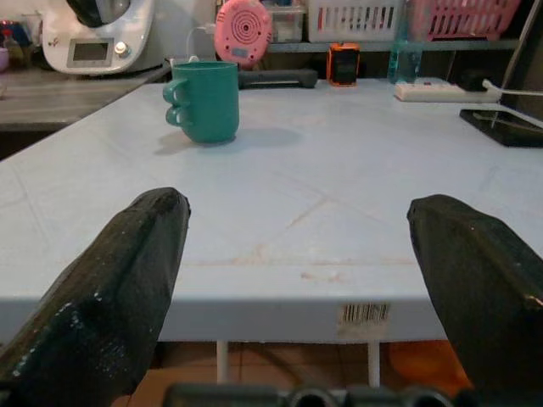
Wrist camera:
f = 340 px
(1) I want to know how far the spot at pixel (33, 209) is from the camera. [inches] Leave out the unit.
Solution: 11.7
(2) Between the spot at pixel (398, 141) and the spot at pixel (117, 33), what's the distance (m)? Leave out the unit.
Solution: 0.809
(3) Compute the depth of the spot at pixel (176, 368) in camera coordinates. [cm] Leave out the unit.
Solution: 95.0
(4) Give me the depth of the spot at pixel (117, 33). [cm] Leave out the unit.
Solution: 89.8
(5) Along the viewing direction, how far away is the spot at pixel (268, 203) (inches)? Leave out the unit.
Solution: 11.9
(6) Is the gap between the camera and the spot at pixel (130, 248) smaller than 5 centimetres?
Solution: no
